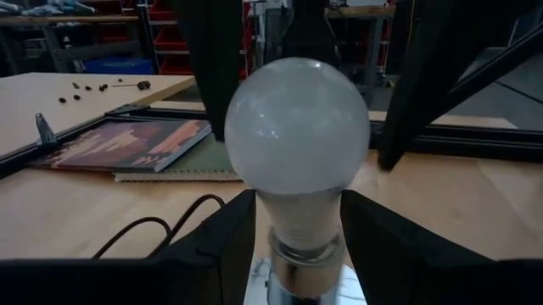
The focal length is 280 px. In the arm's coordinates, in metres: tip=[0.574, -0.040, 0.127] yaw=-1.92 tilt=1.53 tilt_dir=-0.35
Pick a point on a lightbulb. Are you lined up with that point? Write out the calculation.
Lightbulb: pixel (297, 128)
Going straight down, the gripper lands at: (299, 202)
Gap right in the image ≈ -0.003 m
Gap up in the image ≈ -0.011 m (measured in the arm's xy plane; from this camera angle, the point appears above the landing spot)
Image right, in the arm's axes = (cos(yaw), sin(yaw)) = (cos(-1.92), sin(-1.92)) = (-0.342, -0.940)
Image up, in the arm's axes = (-sin(yaw), cos(yaw)) = (0.940, -0.342)
Move = gap right × image right + gap up × image up = -0.003 × (-0.342, -0.940) + (-0.011) × (0.940, -0.342) = (-0.009, 0.007) m
Target = tip + move = (0.574, -0.040) + (-0.009, 0.007) = (0.565, -0.033) m
Distance to move = √((-0.009)² + 0.007²) = 0.011 m
Lined up (within 0.02 m)? 0.011 < 0.02, so yes
